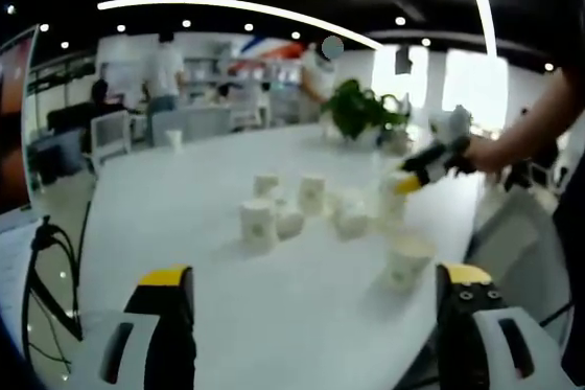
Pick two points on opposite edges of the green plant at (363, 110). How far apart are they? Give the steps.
Real size ~ 26.7 cm
Edge pixels: (337, 88), (383, 128)
Size in the image = sqrt((383 - 337)**2 + (128 - 88)**2) = 61 px
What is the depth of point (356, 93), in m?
0.90
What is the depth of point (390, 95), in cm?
90.7
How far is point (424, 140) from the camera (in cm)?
132.1
